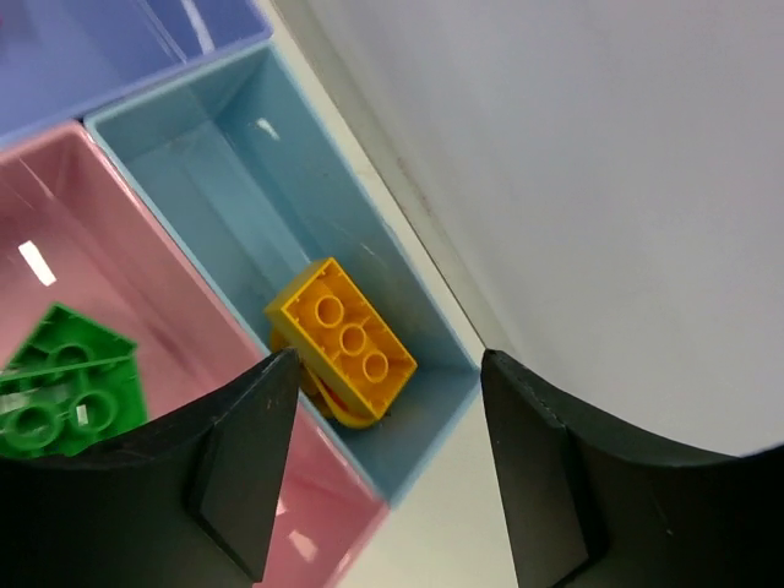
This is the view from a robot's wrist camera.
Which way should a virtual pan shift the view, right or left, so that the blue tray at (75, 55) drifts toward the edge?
Right.
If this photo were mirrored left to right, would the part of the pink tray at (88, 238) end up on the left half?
No.
